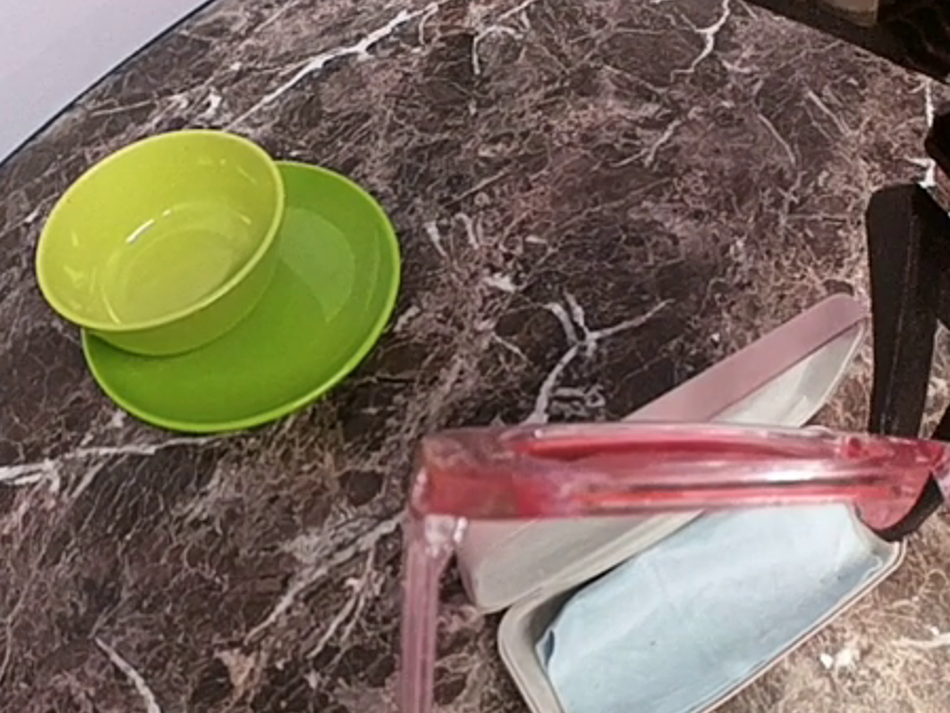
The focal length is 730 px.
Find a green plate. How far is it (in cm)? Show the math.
Location: (324, 307)
Opposite edges: (142, 418), (382, 210)
Apparent size = √((382 - 142)² + (418 - 210)²) = 318 px
Actual size ≈ 14.2 cm
Depth = focal length × actual size / apparent size = 730 × 14.2 / 318 = 32.6 cm
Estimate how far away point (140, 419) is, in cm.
31.1
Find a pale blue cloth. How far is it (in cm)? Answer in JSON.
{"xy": [663, 635], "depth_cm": 24.6}
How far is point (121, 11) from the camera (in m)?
0.439
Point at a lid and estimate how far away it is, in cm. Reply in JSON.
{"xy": [781, 377], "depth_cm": 20.2}
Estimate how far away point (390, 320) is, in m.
0.320
